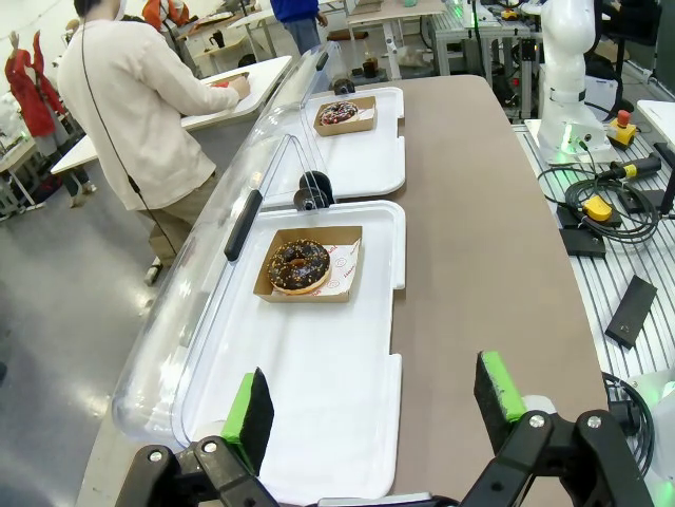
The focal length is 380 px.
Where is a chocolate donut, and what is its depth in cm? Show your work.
Location: (299, 266)
Edge pixels: (268, 267), (329, 267)
Size in the image = 329 - 268 = 61 px
Actual size: about 9.0 cm
Distance from the camera = focal length * actual size / size in the image = 380 * 9.0 / 61 = 56.1 cm
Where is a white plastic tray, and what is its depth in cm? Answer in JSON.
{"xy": [364, 163], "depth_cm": 73.5}
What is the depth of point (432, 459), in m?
0.354
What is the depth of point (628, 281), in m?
0.579
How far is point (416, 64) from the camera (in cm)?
272.2
